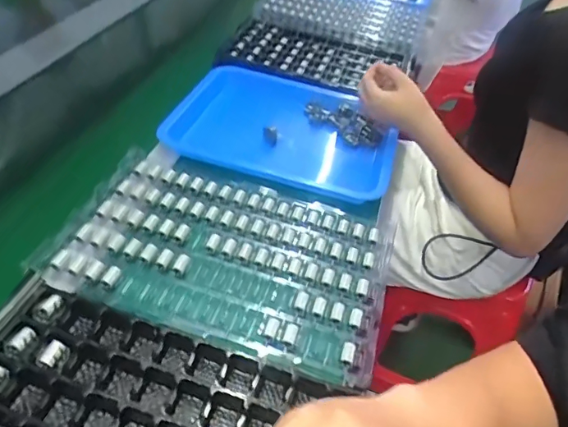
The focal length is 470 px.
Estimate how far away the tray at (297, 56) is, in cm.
89.3
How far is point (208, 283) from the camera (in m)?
0.525
